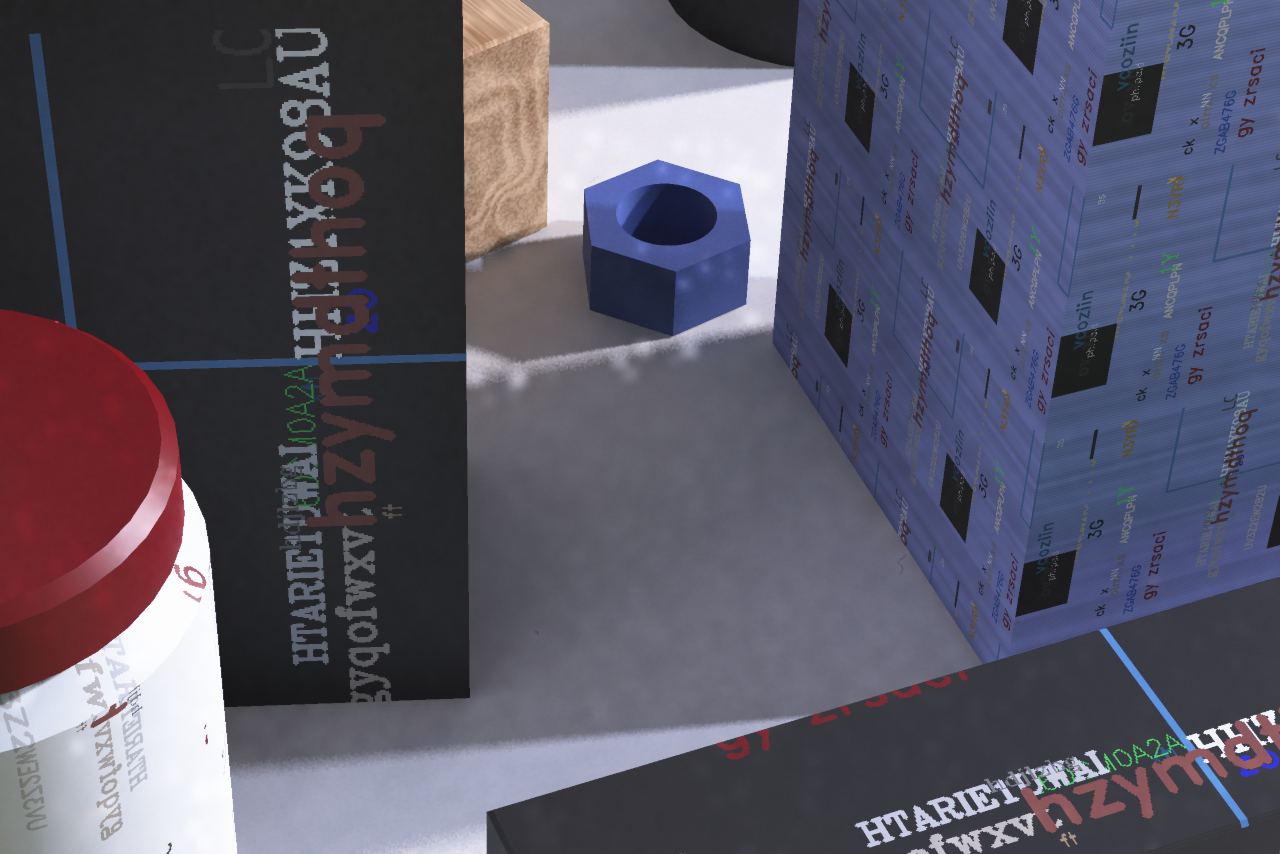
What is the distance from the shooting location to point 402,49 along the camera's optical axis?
1.415 ft

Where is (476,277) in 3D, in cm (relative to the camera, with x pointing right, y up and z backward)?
(-3.4, 3.1, -61.2)

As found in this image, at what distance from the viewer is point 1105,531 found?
1.671 feet

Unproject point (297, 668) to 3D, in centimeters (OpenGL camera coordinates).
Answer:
(-5.9, -4.2, -51.5)

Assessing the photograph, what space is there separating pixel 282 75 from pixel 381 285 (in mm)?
42

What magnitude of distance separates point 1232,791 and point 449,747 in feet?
0.446

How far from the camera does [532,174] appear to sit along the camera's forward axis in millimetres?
612

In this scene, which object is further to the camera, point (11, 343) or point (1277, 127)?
point (1277, 127)

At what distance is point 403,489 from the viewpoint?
1.605 feet

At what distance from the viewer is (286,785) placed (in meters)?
0.509

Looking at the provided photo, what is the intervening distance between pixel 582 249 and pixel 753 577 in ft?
0.333

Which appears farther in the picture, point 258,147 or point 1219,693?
point 1219,693

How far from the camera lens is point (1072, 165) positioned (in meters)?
0.456

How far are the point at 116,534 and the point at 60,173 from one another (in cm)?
9.8

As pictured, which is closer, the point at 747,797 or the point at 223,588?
the point at 747,797

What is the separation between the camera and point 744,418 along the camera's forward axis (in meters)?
0.582

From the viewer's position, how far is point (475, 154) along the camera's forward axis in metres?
0.598
